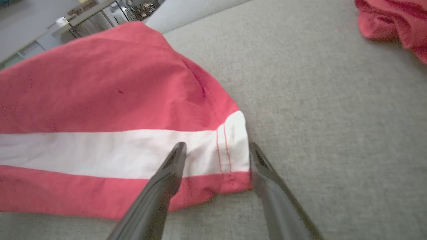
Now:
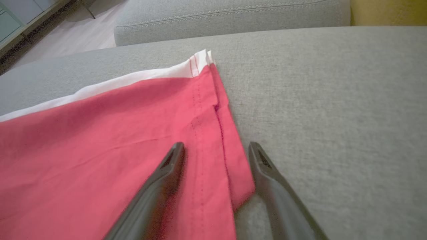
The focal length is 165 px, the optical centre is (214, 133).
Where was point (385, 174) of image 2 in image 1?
[303, 11]
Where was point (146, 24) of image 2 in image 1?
[166, 28]
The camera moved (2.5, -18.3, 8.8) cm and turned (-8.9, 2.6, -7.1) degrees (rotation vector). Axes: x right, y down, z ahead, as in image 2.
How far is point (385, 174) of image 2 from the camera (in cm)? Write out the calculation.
In image 1: (303, 11)
Lens distortion: too large to triangulate
Depth: about 8.5 cm
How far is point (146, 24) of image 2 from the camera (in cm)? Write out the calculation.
In image 1: (166, 28)
Lens distortion: small
With the camera's turn undone = (166, 28) rotated by (8.9, -2.6, 7.1) degrees = (168, -21)
Disparity in y = -21 - 24 = -45 px
Pixels from centre = -21 - 133 = -154 px
Depth = (focal length * move down - pixels from centre * move ahead) / disparity = (165 * (-18.3) - (-154) * 8.8) / (-45) = (-3019.5 - (-1355.2)) / (-45) = -1664.3 / (-45) = 37.0 cm
